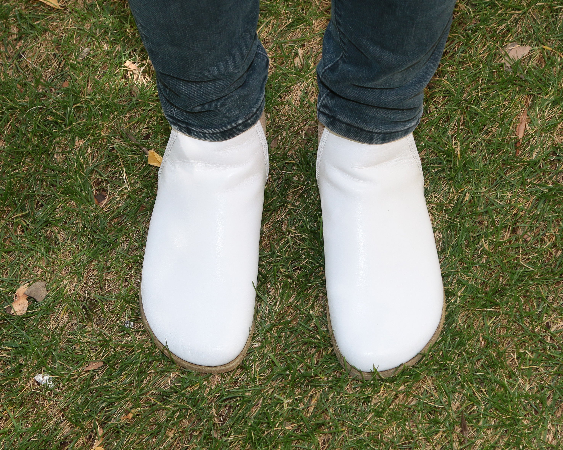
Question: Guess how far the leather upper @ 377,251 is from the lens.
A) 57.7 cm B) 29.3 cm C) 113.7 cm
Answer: A) 57.7 cm

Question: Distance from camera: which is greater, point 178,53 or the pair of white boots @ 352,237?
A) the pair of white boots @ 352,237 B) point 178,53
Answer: A) the pair of white boots @ 352,237

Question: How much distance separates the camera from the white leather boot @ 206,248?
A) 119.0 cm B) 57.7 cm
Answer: B) 57.7 cm

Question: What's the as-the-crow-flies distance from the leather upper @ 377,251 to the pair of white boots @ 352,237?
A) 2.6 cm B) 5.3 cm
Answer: A) 2.6 cm

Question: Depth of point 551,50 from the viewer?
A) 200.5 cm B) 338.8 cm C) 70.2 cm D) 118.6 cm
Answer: C) 70.2 cm

